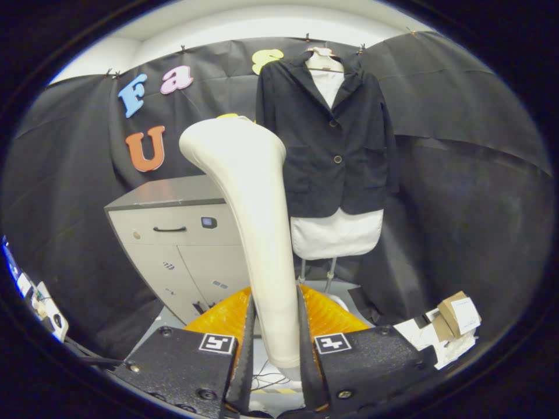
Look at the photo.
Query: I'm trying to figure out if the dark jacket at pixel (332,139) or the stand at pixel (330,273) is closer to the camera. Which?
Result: the dark jacket
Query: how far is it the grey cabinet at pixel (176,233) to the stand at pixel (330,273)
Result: 0.688 m
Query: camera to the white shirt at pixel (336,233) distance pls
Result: 0.596 m
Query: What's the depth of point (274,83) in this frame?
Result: 0.454 m
